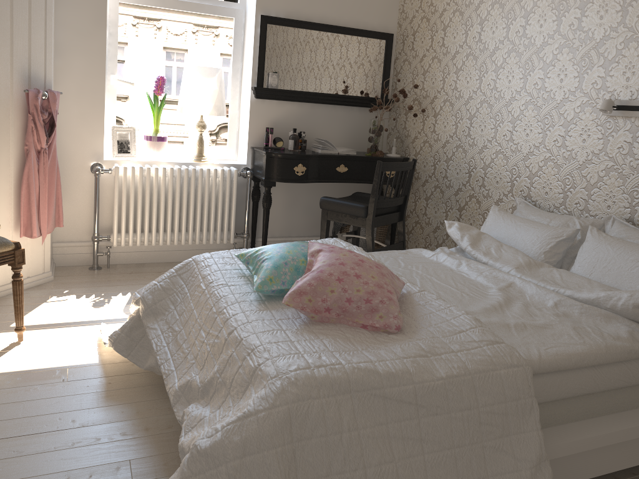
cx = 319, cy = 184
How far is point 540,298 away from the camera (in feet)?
6.58

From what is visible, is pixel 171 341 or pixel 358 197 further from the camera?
pixel 358 197

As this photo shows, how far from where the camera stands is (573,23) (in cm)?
271

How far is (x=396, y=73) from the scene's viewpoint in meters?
4.22

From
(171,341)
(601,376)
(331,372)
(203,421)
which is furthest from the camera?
(171,341)

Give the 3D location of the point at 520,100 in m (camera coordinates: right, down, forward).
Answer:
(1.11, -0.46, 3.02)

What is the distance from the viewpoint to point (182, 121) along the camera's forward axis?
13.0 ft

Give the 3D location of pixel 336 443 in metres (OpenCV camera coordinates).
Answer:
(0.04, 0.58, 1.24)

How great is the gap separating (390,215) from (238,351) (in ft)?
6.79

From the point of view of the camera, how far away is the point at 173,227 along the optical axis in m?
3.71

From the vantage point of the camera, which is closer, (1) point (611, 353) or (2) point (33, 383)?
(1) point (611, 353)

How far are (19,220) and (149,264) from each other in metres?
0.92

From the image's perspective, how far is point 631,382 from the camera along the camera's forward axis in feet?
5.65

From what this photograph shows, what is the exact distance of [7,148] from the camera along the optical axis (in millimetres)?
2899

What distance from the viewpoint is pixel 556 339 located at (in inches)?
66.7

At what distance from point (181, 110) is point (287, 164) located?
815mm

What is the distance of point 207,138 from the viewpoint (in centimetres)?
404

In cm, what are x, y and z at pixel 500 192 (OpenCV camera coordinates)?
(104, 5, 316)

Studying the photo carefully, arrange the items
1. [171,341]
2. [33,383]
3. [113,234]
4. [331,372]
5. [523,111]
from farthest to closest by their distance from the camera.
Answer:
[113,234], [523,111], [33,383], [171,341], [331,372]

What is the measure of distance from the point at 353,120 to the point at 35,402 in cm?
286

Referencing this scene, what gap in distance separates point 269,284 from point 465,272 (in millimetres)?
959

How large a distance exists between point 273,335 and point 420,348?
398mm
